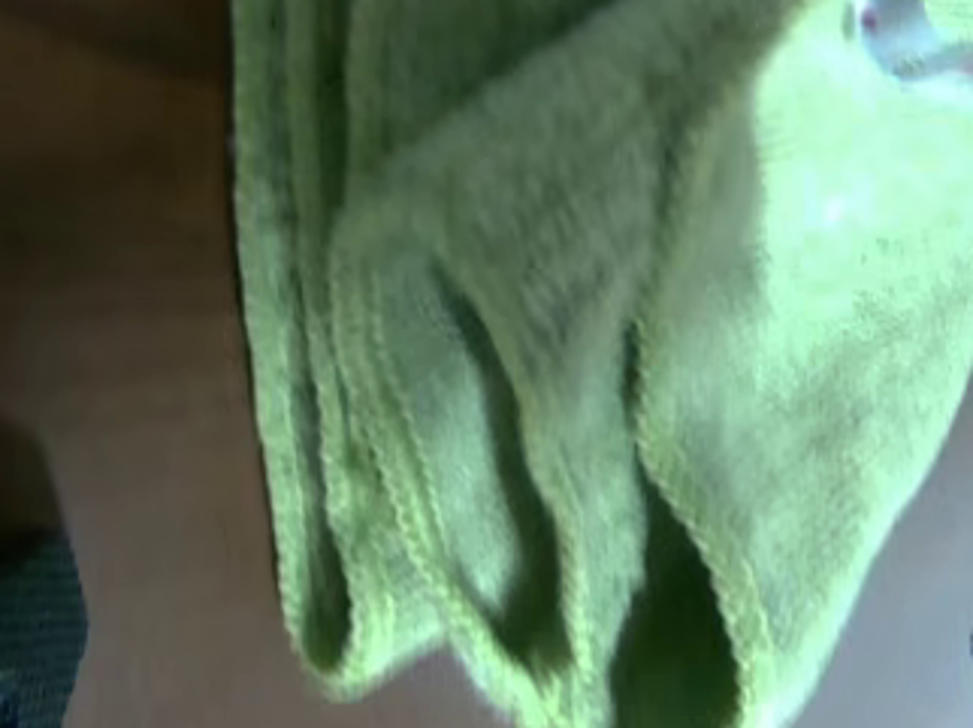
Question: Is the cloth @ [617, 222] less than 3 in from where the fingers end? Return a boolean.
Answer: True

